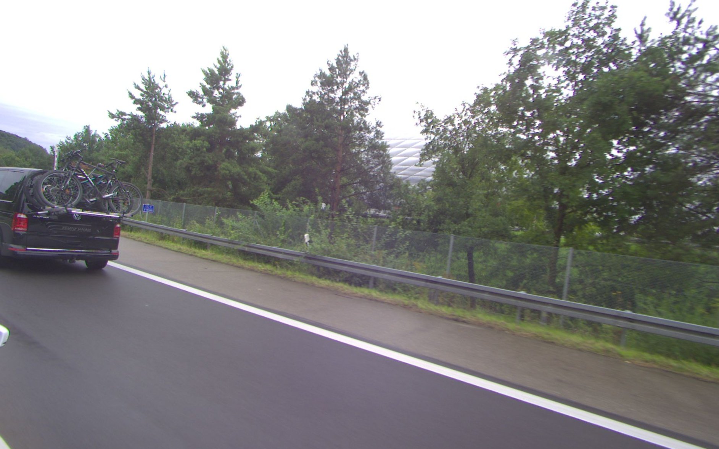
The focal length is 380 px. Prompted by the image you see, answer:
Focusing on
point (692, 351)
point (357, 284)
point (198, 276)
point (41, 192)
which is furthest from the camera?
point (357, 284)

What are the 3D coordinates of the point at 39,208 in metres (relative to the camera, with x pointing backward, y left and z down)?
(-6.21, 5.24, -0.25)

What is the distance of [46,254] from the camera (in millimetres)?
5663

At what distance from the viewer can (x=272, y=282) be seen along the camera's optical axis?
10.2 m

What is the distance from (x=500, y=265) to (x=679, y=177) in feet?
21.1

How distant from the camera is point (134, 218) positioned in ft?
22.5

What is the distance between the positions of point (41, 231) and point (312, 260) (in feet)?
21.6

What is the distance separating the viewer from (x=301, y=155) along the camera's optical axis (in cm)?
1747

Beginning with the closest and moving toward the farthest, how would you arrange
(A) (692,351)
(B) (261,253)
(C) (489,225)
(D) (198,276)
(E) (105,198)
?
(E) (105,198), (A) (692,351), (D) (198,276), (B) (261,253), (C) (489,225)

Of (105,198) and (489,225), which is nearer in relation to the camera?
(105,198)

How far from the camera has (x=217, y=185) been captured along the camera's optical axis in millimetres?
22953

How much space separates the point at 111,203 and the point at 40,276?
1571 millimetres

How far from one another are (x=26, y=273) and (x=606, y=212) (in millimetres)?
15043

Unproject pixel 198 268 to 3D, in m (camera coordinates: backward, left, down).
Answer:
(-11.01, 4.70, 1.23)

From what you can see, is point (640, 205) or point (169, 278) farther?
point (640, 205)

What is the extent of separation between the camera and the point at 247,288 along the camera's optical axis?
8751mm

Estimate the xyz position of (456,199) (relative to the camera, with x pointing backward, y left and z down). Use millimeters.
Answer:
(-19647, -5049, -1236)

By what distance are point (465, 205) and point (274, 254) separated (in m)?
10.4

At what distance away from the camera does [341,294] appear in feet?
32.8

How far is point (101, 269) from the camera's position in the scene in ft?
26.8

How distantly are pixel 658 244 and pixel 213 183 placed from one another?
21.5 m

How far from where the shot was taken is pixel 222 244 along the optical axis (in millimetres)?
14281

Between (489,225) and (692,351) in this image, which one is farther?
(489,225)
